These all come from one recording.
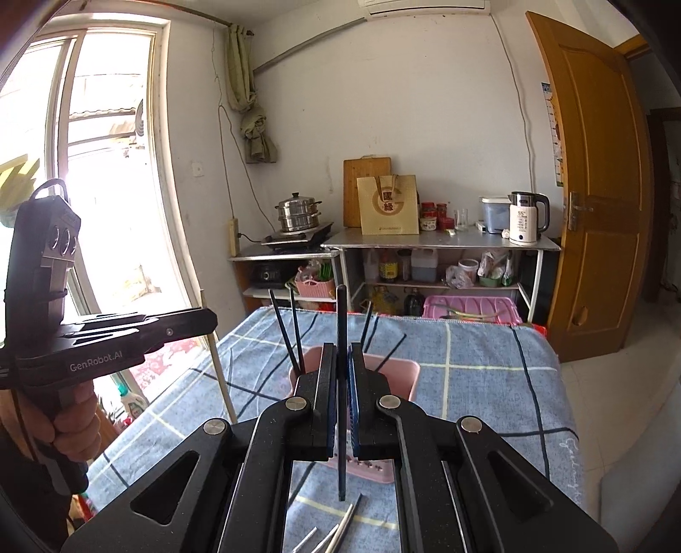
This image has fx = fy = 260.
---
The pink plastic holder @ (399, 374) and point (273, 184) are 1.8 metres apart.
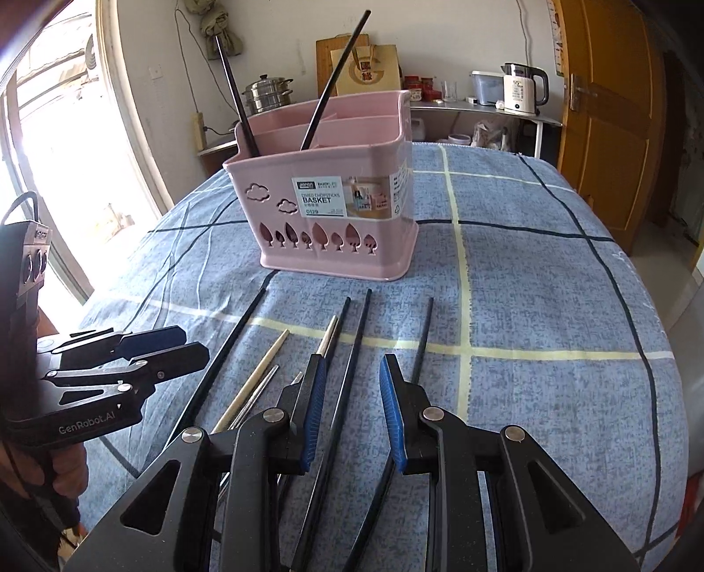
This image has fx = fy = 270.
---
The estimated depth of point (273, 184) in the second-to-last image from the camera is 1.8 metres.
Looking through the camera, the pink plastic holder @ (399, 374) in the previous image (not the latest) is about 0.3 metres away.
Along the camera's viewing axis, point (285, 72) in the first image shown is 1.4 metres out.
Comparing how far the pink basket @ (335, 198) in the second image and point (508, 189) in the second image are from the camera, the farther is point (508, 189) in the second image.
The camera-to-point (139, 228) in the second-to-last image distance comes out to 2.9 metres.
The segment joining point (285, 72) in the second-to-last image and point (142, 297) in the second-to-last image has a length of 3.6 metres.
